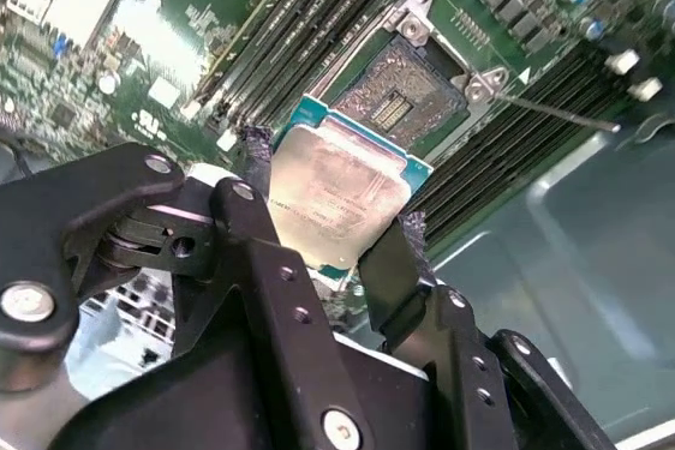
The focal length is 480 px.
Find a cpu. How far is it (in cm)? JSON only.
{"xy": [341, 179], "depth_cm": 14.1}
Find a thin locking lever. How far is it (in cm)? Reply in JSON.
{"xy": [561, 112], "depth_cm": 23.9}
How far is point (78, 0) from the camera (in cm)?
21.4
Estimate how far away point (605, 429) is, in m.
0.167
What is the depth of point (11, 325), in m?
0.057
